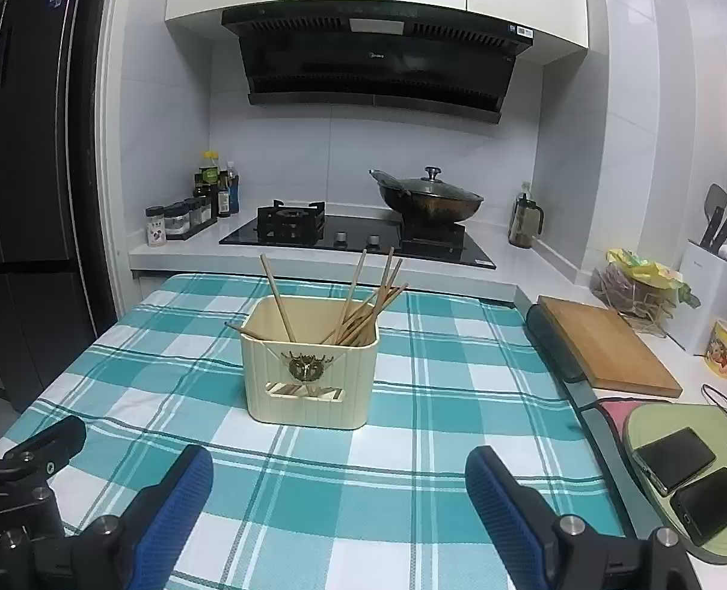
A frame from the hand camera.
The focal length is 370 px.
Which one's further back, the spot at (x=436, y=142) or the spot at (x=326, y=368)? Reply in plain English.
The more distant is the spot at (x=436, y=142).
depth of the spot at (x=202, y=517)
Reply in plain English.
11.8 in or so.
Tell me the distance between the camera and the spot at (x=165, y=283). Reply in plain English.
Looks like 33.0 in.
